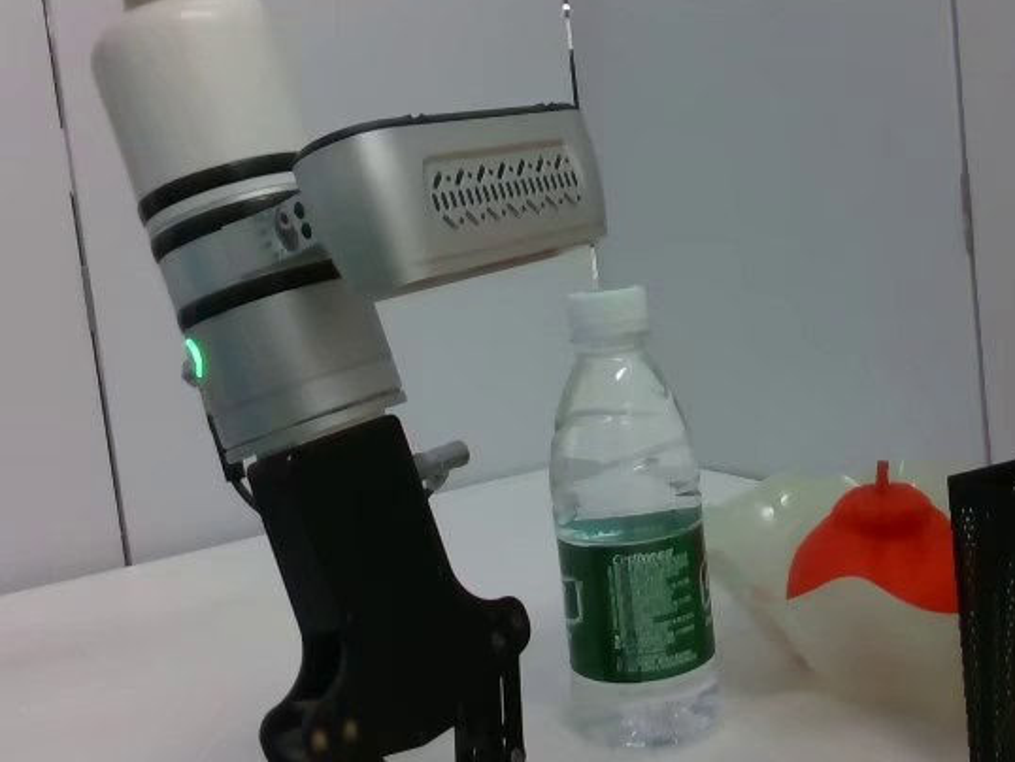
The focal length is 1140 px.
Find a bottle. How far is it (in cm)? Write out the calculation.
Position in the image: (623, 468)
Opposite edges: (554, 525), (701, 512)
Apparent size = √((701 - 554)² + (525 - 512)²) = 148 px
Actual size ≈ 5.7 cm
Depth = focal length × actual size / apparent size = 1140 × 5.7 / 148 = 43.9 cm
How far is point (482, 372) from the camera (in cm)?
93.8
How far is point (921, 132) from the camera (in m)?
0.67
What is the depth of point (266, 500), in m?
0.32
